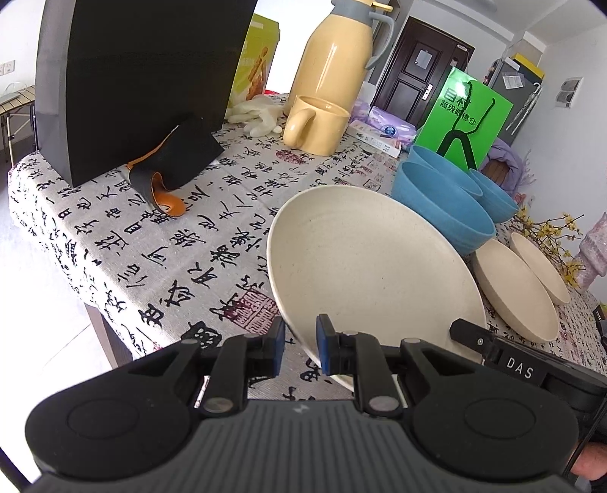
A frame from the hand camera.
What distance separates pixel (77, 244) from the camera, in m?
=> 0.178 m
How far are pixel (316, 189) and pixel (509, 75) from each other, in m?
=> 3.396 m
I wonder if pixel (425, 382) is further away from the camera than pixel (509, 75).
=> No
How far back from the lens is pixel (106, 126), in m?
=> 0.215 m
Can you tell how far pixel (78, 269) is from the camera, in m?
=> 0.188 m
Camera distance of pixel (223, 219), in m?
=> 0.257 m
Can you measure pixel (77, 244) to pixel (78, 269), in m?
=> 0.025 m
